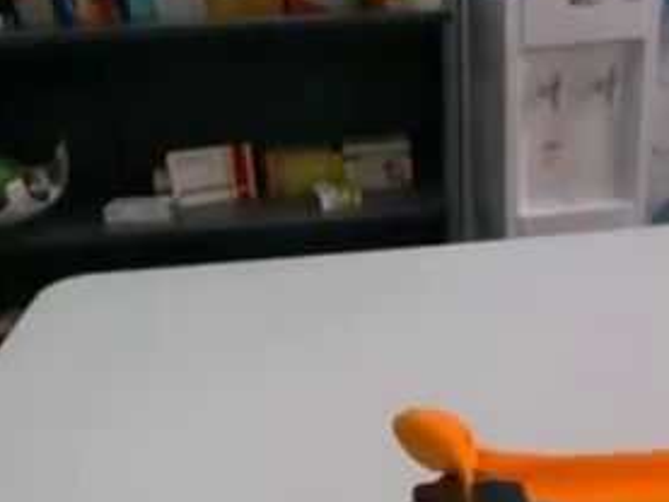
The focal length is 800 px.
The point at (249, 421) has a depth from the camera of 40 centimeters.
Looking through the camera, the point at (479, 290) is about 50 centimeters away.
The photo places the point at (97, 129) at a depth of 182 centimeters.
Seen from the camera, the point at (189, 377) lies at a depth of 44 centimeters.
The estimated depth of the point at (568, 44) from the camera is 143 centimeters.
